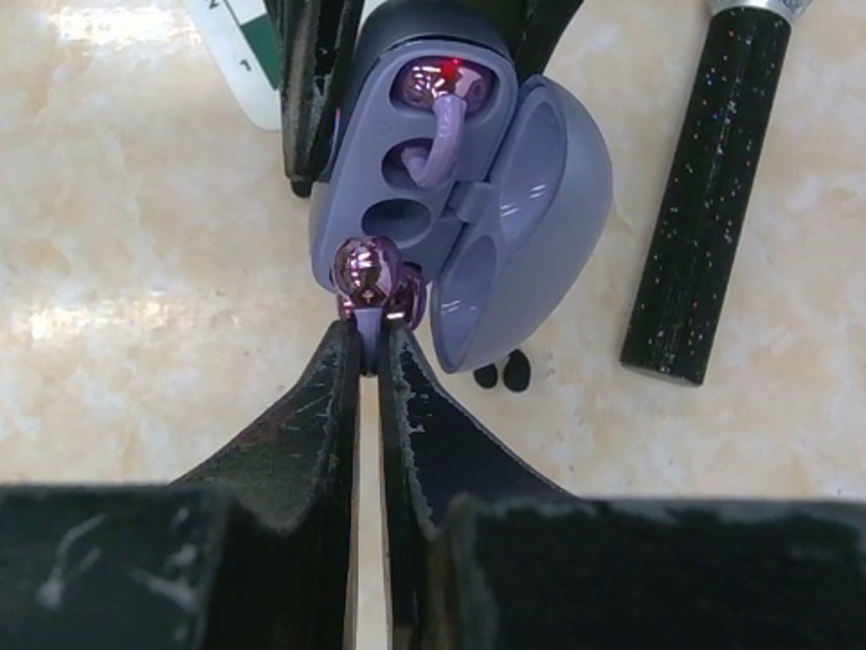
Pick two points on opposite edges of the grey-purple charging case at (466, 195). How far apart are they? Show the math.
Physical span ≈ 4.9 cm
Edges: (340, 110), (578, 272)
Span in pixels = sqrt((578 - 340)^2 + (272 - 110)^2) = 288 px
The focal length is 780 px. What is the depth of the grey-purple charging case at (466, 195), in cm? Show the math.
Depth = focal length * physical span / span in pixels = 780 * 4.9 / 288 = 13.3 cm
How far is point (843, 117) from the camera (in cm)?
42.2
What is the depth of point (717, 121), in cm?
37.5
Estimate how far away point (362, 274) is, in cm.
14.2
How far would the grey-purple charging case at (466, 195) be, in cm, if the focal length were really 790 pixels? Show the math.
Depth = focal length * physical span / span in pixels = 790 * 4.9 / 288 = 13.4 cm
